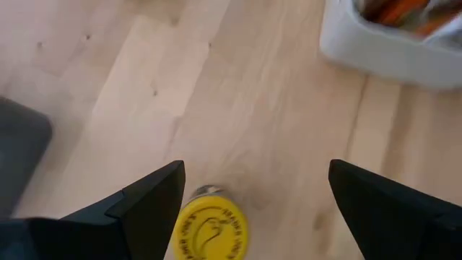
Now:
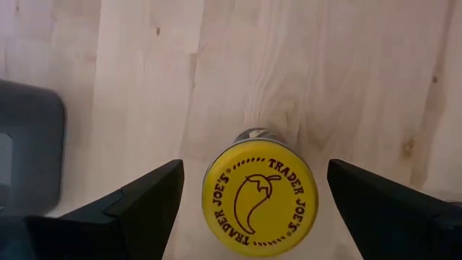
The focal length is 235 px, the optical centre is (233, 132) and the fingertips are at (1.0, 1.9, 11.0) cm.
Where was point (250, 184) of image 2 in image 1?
[209, 223]
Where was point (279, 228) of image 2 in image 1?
[220, 257]
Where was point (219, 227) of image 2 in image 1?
[181, 251]
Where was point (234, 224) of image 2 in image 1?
[191, 250]
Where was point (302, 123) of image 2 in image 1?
[249, 189]
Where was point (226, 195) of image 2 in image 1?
[191, 228]
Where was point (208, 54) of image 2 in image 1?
[189, 120]
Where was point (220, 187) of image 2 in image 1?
[189, 222]
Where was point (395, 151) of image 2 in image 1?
[310, 222]
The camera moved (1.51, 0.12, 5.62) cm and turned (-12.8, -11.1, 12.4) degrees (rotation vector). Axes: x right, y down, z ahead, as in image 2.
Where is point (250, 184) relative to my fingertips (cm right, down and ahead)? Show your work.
In image 1: (209, 223)
Lens distortion: small
Without the rotation = (209, 223) rotated by (12.8, 11.1, -12.4) degrees = (268, 165)
Parallax in y = 165 − 184 = -19 px
Pixels from centre = 165 − 132 = 33 px
Depth = (focal length × move down − pixels from centre × move ahead) / parallax = (235 × 0.12 − 33 × 5.62) / (-19) = (28.2 − 185.46) / (-19) = -157.26 / (-19) = 8.3 cm
Right of the camera = (x − centre x) × depth / focal length = (250 − 233) × 8.3 / 235 = 0.6 cm
Down from the camera = (y − centre y) × depth / focal length = (184 − 132) × 8.3 / 235 = 1.8 cm
Offset = (right, down, depth) − fingertips = (0.6, 1.8, 8.3) − (1.0, 1.9, 11.0) = (-0.4, -0.1, -2.7) cm
Is that point where the fingertips would close? maybe
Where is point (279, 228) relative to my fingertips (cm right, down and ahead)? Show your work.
In image 1: (220, 257)
Lens distortion: small
Without the rotation = (220, 257) rotated by (12.8, 11.1, -12.4) degrees = (285, 193)
Parallax in y = 193 − 228 = -35 px
Pixels from centre = 193 − 132 = 61 px
Depth = (focal length × move down − pixels from centre × move ahead) / parallax = (235 × 0.12 − 61 × 5.62) / (-35) = (28.2 − 342.82) / (-35) = -314.62 / (-35) = 9.0 cm
Right of the camera = (x − centre x) × depth / focal length = (279 − 233) × 9.0 / 235 = 1.8 cm
Down from the camera = (y − centre y) × depth / focal length = (228 − 132) × 9.0 / 235 = 3.7 cm
Offset = (right, down, depth) − fingertips = (1.8, 3.7, 9.0) − (1.0, 1.9, 11.0) = (0.8, 1.8, -2.0) cm
Is that point where the fingertips would close? maybe
